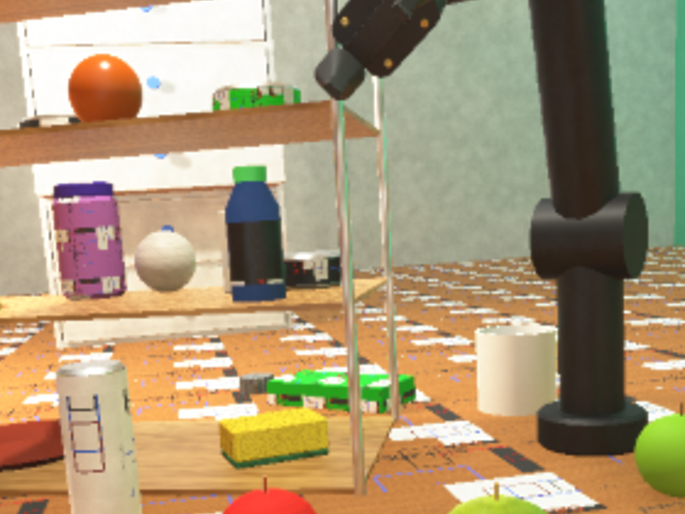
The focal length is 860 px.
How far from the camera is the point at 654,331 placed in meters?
1.556

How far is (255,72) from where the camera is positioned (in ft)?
6.261

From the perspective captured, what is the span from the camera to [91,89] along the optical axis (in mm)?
778

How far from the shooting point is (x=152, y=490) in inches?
29.38
